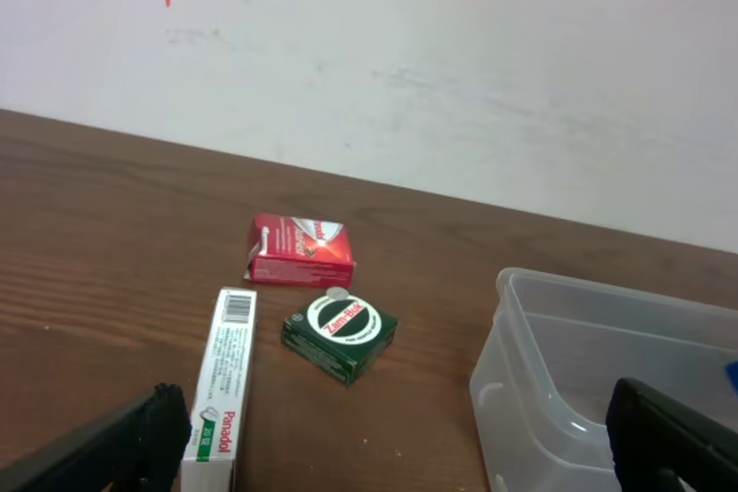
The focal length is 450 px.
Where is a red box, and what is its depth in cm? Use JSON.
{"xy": [299, 248], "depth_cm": 38.5}
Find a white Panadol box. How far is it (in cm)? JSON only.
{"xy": [222, 388], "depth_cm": 22.6}
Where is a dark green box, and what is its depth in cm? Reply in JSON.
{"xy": [339, 332], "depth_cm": 31.9}
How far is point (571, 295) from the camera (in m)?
0.295
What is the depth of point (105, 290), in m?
0.333
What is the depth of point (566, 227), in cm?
64.5
